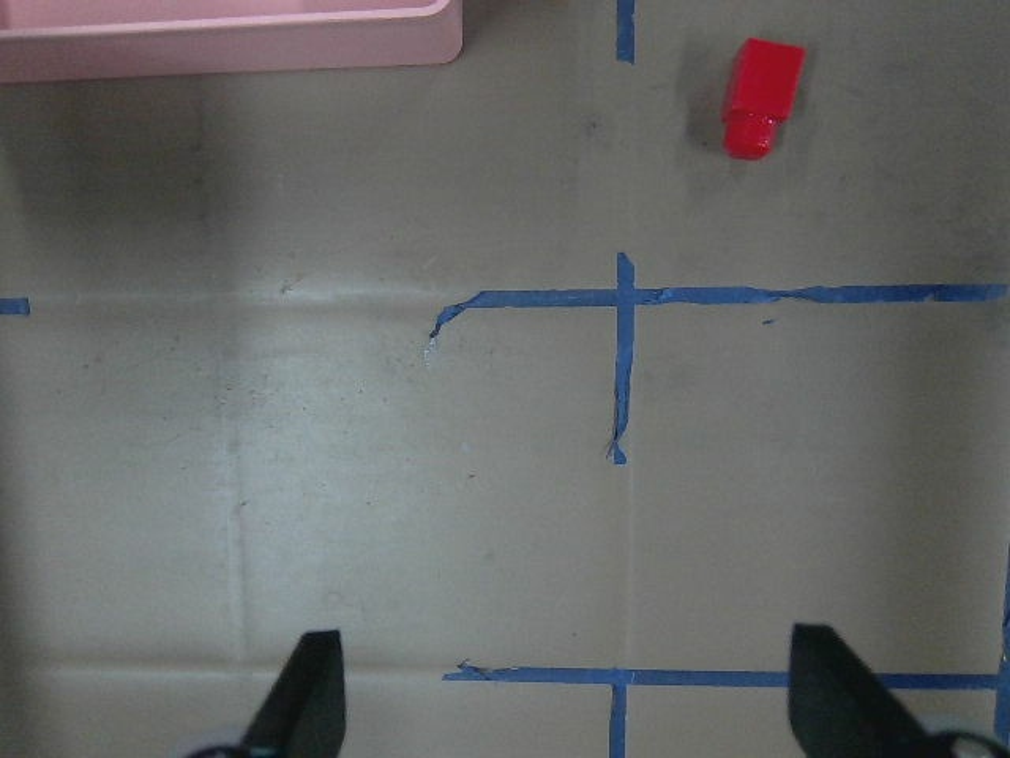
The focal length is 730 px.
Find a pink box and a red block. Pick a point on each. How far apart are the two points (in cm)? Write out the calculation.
Pink box: at (54, 40), depth ≈ 35.4 cm
Red block: at (766, 70), depth ≈ 38.7 cm
Gap across the image ≈ 35.7 cm
Depth gap = 38.7 - 35.4 = 3.3 cm
Distance = sqrt(gap across the image^2 + depth gap^2) = sqrt(35.7^2 + 3.3^2) = 35.9 cm
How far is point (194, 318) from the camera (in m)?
0.46
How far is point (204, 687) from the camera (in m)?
0.49
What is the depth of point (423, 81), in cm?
42.9
